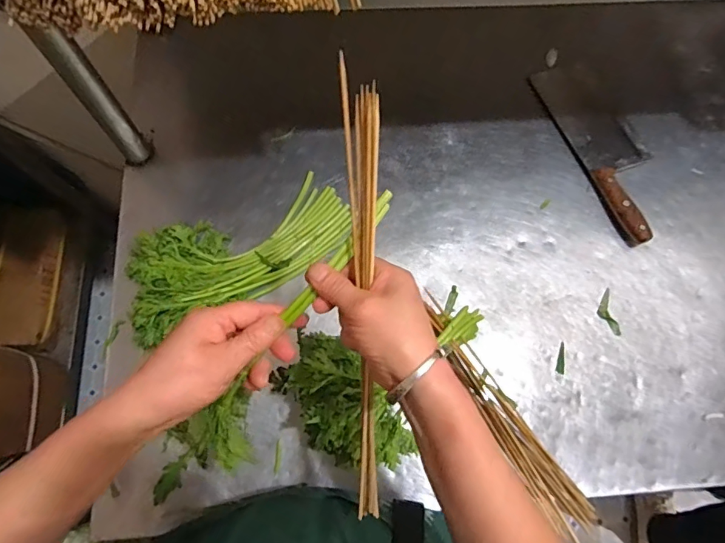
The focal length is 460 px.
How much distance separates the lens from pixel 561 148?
2.186 feet

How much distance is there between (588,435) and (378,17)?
63.1 cm

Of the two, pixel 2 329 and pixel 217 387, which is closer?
pixel 217 387

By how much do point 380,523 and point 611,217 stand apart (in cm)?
49.6

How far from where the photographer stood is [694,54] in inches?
27.76

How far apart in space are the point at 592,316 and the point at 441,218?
0.235 m

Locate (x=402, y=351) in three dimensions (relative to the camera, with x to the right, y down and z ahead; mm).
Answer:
(27, 53, 308)

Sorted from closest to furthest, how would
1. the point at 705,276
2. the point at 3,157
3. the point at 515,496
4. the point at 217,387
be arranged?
the point at 515,496
the point at 217,387
the point at 705,276
the point at 3,157

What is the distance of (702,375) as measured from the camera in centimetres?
56.2

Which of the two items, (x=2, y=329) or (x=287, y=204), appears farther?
(x=2, y=329)

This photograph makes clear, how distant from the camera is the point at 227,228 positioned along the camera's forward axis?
0.646 metres

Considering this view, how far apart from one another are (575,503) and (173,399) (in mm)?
448

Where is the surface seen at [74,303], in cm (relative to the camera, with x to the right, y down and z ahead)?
(-69.9, 7.9, 112.2)

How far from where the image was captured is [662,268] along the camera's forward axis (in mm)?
617

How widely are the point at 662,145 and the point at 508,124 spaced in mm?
214

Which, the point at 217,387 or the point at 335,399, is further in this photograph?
the point at 335,399

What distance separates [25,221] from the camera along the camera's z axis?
1.061 meters

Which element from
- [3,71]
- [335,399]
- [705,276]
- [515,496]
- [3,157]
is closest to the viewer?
[515,496]

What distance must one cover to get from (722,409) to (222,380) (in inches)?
22.85

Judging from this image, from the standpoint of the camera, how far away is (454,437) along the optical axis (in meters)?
0.296

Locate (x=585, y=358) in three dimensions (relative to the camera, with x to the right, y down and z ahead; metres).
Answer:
(0.281, 0.110, 0.584)

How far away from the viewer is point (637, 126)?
26.14 inches

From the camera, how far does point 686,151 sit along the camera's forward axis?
653 mm
